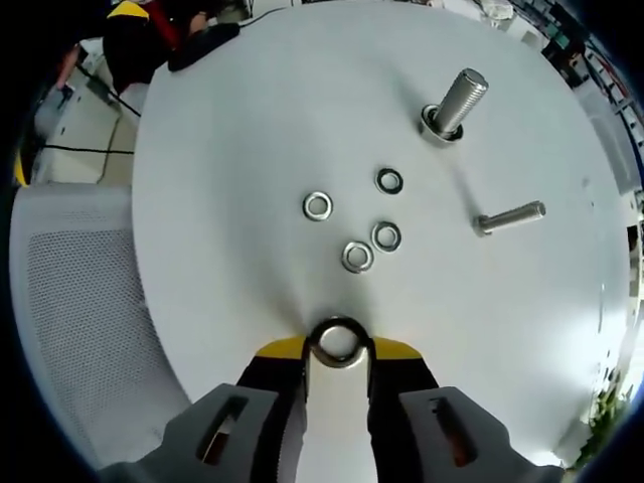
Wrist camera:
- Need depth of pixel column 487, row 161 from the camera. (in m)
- about 0.135m
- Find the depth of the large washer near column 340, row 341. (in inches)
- about 4.8in
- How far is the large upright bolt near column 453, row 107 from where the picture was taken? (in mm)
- about 97mm
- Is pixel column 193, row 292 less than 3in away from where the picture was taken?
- no
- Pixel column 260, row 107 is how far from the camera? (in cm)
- about 14.1cm
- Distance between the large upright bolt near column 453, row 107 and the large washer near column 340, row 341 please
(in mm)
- about 165mm
